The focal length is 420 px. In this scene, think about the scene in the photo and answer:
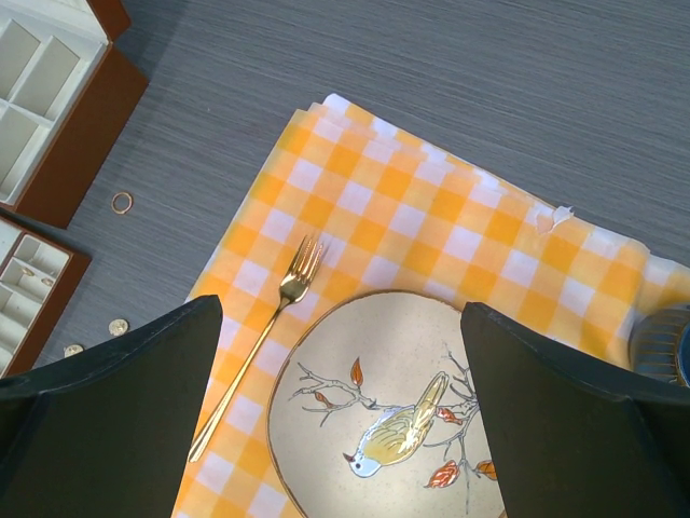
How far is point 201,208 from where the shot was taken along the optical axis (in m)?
0.396

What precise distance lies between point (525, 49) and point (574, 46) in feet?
0.141

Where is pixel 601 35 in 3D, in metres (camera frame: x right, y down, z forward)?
(0.233, -0.205, 0.383)

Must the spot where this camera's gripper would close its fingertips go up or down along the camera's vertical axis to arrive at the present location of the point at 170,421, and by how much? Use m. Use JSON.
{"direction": "down", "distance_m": 0.025}

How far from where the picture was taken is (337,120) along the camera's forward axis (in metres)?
0.387

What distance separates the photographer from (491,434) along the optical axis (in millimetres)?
120

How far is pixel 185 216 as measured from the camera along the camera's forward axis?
396mm

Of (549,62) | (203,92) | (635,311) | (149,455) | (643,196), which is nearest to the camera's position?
(149,455)

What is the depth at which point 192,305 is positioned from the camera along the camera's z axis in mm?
132

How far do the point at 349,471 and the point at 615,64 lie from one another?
0.418 m

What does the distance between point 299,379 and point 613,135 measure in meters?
0.339

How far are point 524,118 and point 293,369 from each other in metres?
0.296

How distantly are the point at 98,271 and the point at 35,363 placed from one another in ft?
0.330

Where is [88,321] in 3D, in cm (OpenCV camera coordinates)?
(-23.9, 5.8, 38.8)

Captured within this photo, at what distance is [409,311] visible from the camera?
0.337 m

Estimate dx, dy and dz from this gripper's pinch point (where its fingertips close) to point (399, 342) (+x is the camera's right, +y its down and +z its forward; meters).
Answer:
(0.045, 0.049, 0.189)

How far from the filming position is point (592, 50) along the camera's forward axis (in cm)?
38.1

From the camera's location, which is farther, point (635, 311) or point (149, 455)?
point (635, 311)

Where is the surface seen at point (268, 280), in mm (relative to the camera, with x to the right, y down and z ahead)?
(-68, 19, 370)

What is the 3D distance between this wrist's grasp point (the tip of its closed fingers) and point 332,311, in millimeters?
190

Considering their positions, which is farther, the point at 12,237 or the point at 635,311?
the point at 12,237

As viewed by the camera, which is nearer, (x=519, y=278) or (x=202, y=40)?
(x=519, y=278)

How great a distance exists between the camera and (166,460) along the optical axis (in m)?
0.107

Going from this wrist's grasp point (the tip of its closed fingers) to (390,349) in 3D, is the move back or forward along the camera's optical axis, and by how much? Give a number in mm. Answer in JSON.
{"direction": "forward", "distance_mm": 190}

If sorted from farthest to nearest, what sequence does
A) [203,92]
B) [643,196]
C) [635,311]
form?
[203,92] > [643,196] > [635,311]

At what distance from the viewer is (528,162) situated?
36.7cm

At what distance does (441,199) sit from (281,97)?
18.4 centimetres
